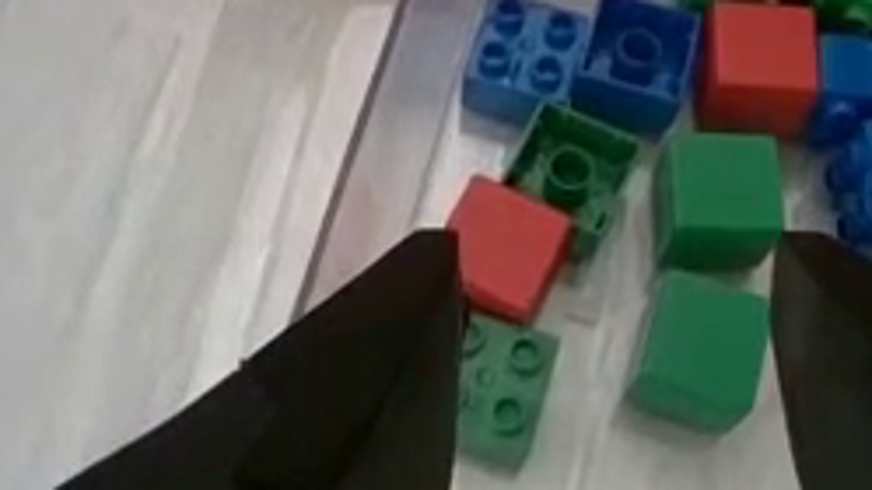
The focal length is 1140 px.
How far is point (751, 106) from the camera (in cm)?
33.9
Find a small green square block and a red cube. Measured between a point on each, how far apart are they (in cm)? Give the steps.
Small green square block: at (509, 351), depth ≈ 29.8 cm
Red cube: at (509, 225), depth ≈ 30.7 cm
Difference in the image plane ≈ 3.2 cm
Depth difference = 30.7 - 29.8 = 0.9 cm
Straight-line distance = √(difference in the image plane² + depth difference²) = √(3.2² + 0.9²) = 3.3 cm
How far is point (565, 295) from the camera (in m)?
0.329
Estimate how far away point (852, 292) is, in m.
0.090
